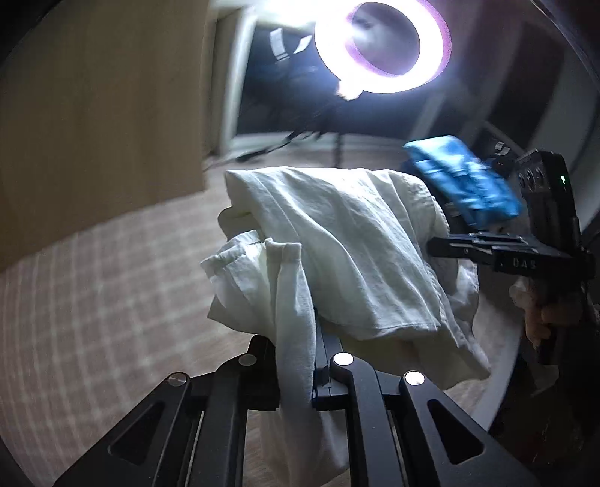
### I want to know how far the white garment at 337,255 is from pixel 477,226. A rough figure will do. Reply in plain English.
The distance from the white garment at 337,255 to pixel 477,226 is 41 cm.

### I want to know how far pixel 261,360 is from pixel 293,425. A rough figure will do. Reply in plain English.
The distance from pixel 261,360 to pixel 293,425 is 3 cm.

### I want to know how far pixel 384,323 is from pixel 225,66. A rough figure will do. Reply in plain English.
The distance from pixel 384,323 to pixel 225,66 is 52 cm.

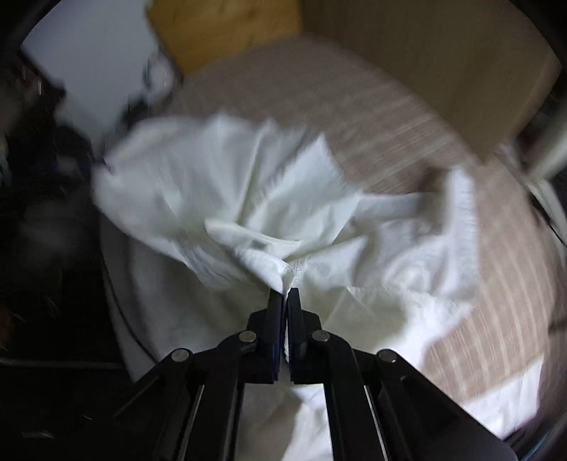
### I want to know how far pixel 254,110 is from pixel 270,100. A rough figure will do. Reply in plain English.
The distance from pixel 254,110 to pixel 270,100 is 4 cm.

### I want to know how far pixel 350,116 is from pixel 338,267. A rough figure will do. Reply in plain English.
The distance from pixel 350,116 to pixel 338,267 is 25 cm.

### I want to know how far pixel 171,97 is from pixel 292,236. A rough figure will do. Reply in plain English.
The distance from pixel 171,97 to pixel 292,236 is 53 cm.

